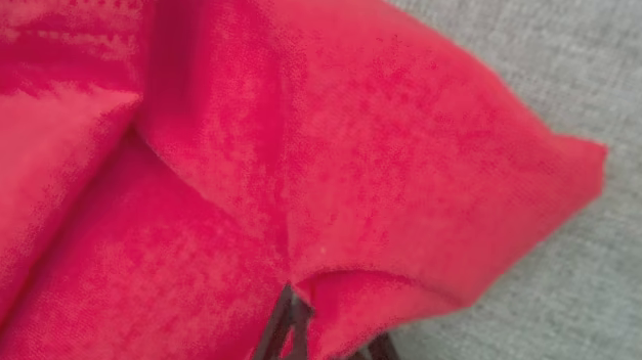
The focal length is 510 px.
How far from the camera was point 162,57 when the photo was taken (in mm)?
99

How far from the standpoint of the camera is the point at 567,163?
80mm

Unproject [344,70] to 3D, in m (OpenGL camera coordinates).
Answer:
(0.004, 0.018, -0.087)

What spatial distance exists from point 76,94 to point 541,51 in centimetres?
8.7

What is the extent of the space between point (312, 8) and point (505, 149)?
0.040 meters

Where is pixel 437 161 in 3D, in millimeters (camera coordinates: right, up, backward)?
(19, 3, -82)

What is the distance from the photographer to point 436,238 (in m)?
0.081

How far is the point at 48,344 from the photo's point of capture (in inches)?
3.77

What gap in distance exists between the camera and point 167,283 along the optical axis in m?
0.097

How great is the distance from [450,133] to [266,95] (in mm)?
33

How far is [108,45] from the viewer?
3.68 inches

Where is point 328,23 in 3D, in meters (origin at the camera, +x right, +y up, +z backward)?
(0.001, 0.026, -0.089)

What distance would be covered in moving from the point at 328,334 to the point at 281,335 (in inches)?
0.43

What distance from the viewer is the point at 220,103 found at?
0.314 feet

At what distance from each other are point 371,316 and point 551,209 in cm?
3.3

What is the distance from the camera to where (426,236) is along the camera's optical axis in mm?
81

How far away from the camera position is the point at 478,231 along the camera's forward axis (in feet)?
0.265
